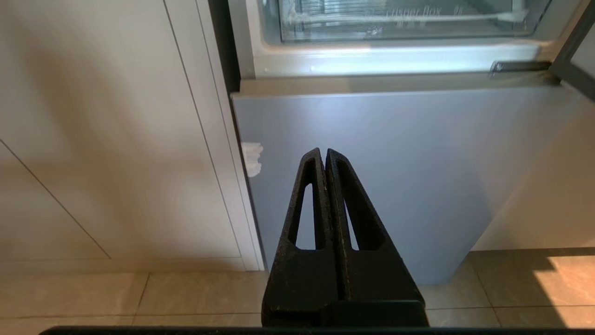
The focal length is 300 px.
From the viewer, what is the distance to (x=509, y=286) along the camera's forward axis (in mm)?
1057

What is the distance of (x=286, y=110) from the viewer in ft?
1.78

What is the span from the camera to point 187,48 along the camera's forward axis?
54.4 cm

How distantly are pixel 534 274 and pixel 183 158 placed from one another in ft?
4.11

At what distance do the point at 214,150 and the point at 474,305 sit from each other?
3.255 ft

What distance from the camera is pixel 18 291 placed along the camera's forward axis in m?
1.06

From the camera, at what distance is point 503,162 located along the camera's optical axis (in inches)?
25.40

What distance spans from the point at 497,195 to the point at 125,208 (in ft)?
3.21

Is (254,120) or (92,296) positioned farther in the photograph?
(92,296)

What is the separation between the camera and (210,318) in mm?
1009

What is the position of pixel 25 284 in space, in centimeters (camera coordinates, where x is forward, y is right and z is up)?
(107.9, -97.3, -43.0)

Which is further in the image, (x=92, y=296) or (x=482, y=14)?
(x=92, y=296)

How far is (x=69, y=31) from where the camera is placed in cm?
52.0

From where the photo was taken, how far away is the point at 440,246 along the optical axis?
874 millimetres

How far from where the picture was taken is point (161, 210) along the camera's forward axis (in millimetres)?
865

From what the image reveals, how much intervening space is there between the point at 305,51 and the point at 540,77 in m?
0.42

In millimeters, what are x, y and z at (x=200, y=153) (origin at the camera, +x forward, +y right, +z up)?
(720, -231, 26)

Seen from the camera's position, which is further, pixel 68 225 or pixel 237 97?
pixel 68 225

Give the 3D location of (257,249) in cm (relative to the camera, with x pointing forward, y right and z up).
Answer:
(101.5, -13.6, -28.3)

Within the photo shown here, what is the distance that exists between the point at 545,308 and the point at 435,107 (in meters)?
0.94

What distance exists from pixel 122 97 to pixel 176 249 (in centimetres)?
58.4
